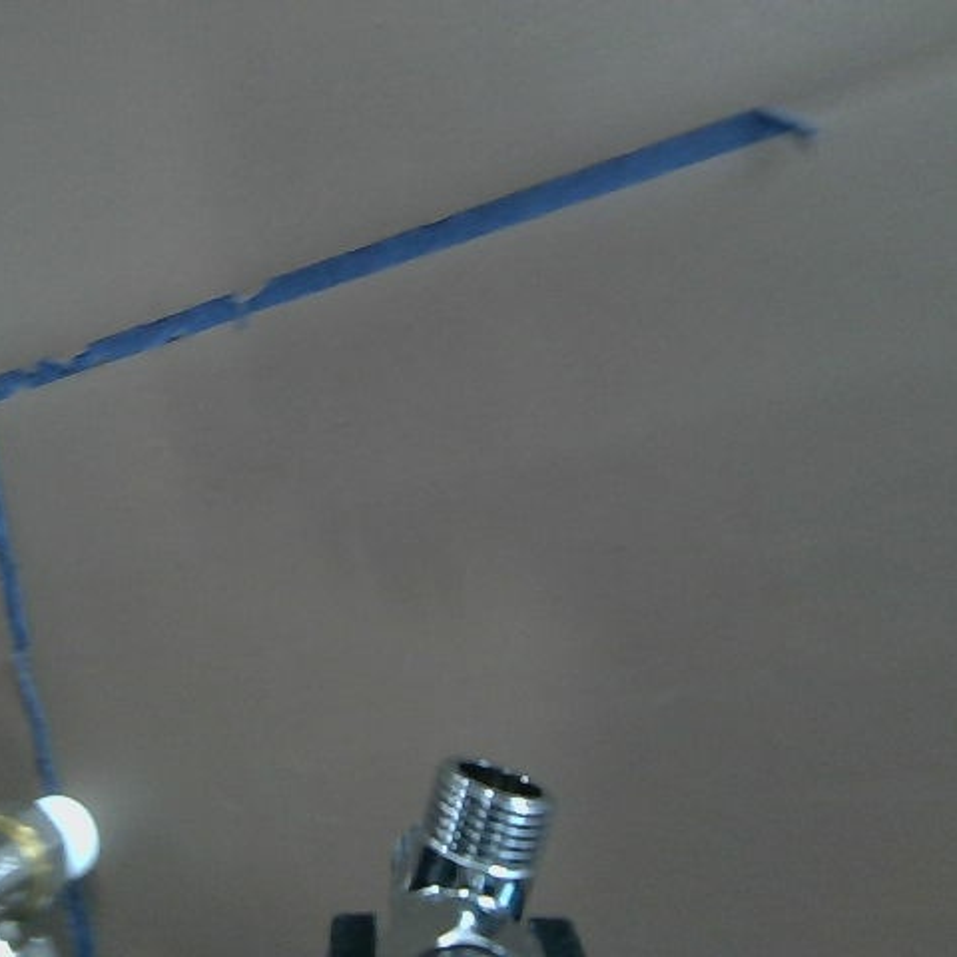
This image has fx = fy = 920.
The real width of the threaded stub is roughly 18 millimeters.
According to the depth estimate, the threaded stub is 138 millimeters from the camera.
